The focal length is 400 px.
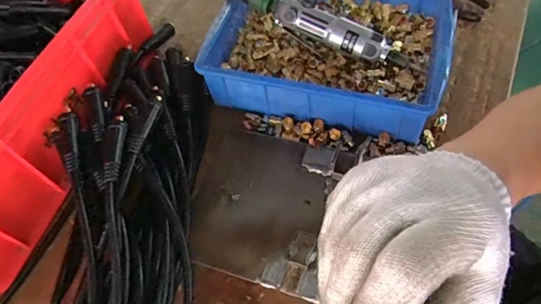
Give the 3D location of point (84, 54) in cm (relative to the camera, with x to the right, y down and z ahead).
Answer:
(-22.0, -11.6, 49.0)

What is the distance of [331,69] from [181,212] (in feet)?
0.840

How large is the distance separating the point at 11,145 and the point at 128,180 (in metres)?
0.119

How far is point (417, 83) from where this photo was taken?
1.549ft

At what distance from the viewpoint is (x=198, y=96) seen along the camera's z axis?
1.775 ft

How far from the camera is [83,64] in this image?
1.626ft

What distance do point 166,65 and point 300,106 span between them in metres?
0.197

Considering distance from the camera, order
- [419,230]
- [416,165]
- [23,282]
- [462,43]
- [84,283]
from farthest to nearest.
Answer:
[462,43] → [23,282] → [84,283] → [416,165] → [419,230]

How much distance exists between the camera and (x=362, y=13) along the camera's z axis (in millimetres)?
539

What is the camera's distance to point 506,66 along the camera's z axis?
0.541 metres

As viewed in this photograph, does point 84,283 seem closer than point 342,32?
Yes

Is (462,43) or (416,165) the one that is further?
(462,43)

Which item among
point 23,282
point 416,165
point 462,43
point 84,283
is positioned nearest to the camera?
point 416,165

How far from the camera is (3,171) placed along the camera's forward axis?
42.5 cm

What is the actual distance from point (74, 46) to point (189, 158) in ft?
0.601

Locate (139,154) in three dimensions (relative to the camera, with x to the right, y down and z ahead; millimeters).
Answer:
(-142, 3, 453)

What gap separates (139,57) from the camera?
58.0cm

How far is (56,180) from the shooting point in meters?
0.491

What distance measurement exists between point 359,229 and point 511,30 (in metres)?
0.541

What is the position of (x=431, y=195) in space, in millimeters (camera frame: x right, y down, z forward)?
(74, 20, 183)

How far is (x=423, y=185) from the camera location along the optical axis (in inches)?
7.40

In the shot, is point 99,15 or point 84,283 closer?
point 84,283

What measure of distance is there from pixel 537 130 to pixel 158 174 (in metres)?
0.375
